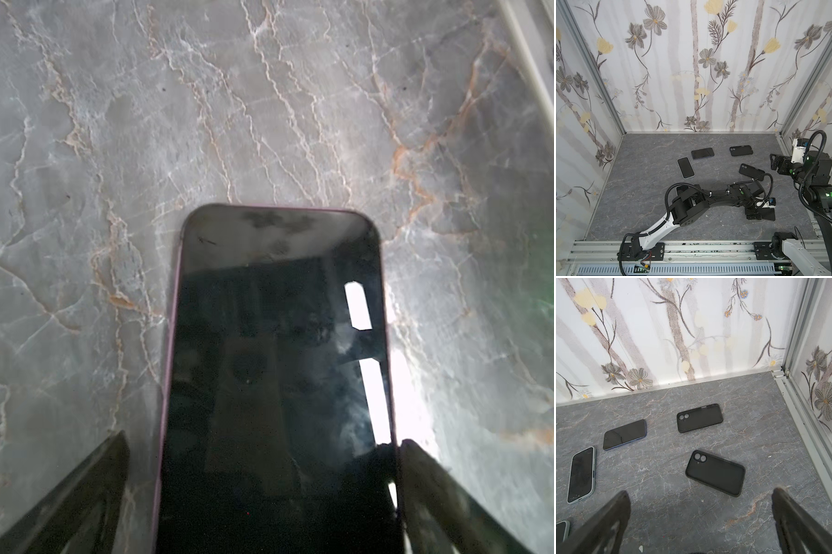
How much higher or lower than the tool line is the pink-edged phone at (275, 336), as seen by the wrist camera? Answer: Up 2.2cm.
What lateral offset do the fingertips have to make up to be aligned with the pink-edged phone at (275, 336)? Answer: Right 0.7cm.
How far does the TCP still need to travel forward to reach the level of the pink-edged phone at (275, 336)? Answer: Roughly 2.5cm.
